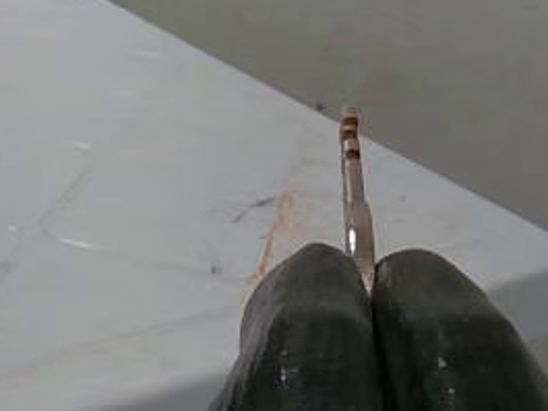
<question>How far away from the viewer does the surface at x=56, y=19 sit? [inches]</question>
<answer>Somewhere near 31.8 inches.</answer>
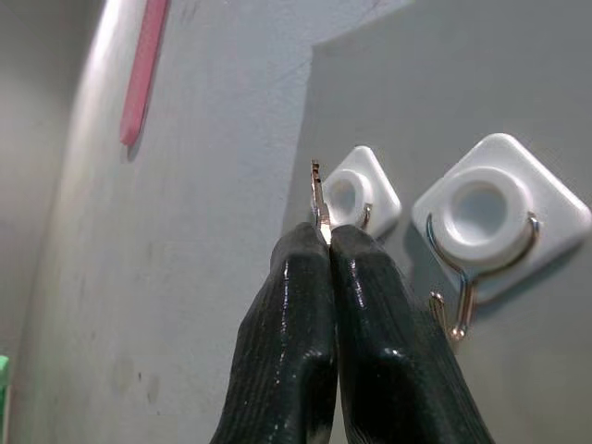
<question>How far away from the viewer does the pink strip @ x=143, y=65 sit? [inches]</question>
<answer>Somewhere near 20.9 inches.</answer>
